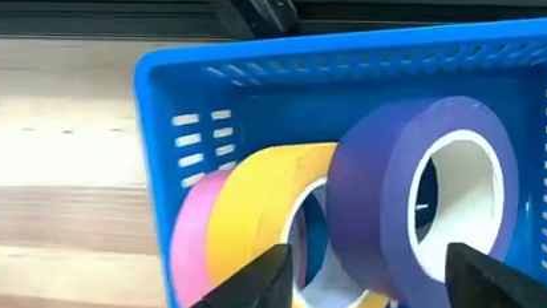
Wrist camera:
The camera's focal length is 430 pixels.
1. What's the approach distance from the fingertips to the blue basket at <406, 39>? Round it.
3 centimetres
